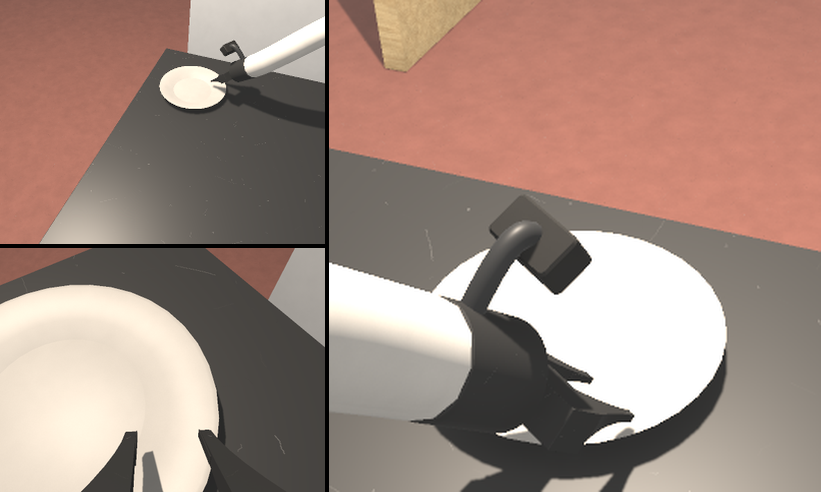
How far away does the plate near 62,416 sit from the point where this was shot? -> The camera is 6.1 inches from the plate near 62,416.
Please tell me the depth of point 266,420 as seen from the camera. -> The camera is 6.2 inches from point 266,420.
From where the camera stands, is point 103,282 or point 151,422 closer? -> I'd say point 151,422.
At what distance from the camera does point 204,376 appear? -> Looks like 6.0 inches.
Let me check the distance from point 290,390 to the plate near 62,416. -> Best guess: 6.2 inches.
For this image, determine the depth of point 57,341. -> Its depth is about 7.3 inches.
